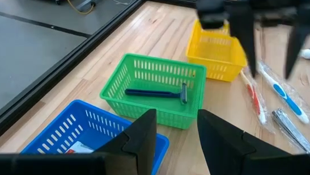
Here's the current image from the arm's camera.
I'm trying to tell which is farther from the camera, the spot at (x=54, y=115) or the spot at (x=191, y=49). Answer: The spot at (x=191, y=49)
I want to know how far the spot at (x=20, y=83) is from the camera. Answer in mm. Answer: 1564mm
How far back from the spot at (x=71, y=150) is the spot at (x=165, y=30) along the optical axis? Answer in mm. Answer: 243mm
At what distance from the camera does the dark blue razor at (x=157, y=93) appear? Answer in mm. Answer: 337mm
